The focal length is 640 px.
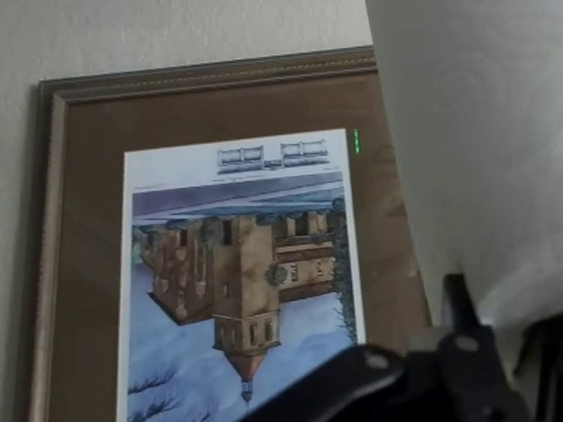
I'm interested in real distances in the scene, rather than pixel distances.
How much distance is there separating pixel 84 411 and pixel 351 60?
18.60 inches

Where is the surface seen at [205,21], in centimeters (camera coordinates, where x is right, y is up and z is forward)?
(-8.8, 22.9, 80.9)

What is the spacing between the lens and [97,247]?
71.8 cm

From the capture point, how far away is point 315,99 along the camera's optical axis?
0.74 metres

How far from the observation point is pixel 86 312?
693 mm

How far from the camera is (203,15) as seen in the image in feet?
2.67

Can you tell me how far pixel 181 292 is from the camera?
680 mm

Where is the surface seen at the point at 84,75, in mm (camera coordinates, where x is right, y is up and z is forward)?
(-229, 159, 810)

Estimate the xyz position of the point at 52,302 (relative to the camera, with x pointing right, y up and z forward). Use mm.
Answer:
(-236, -97, 704)

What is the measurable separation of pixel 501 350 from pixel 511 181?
0.138 ft

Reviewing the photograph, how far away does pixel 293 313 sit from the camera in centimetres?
64.9

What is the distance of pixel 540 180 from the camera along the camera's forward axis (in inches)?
4.86

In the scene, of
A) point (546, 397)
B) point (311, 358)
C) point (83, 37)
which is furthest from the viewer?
point (83, 37)

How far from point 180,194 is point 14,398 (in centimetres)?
26.4

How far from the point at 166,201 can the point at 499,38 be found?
23.95 inches

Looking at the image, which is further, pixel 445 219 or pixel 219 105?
pixel 219 105

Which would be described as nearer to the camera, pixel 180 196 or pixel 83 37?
pixel 180 196

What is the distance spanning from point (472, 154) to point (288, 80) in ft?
2.08

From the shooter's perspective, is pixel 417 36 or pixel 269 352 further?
pixel 269 352

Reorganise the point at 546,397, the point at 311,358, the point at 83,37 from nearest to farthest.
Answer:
the point at 546,397 < the point at 311,358 < the point at 83,37

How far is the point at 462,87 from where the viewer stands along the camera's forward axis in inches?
5.62

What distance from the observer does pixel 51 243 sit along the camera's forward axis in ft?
2.39
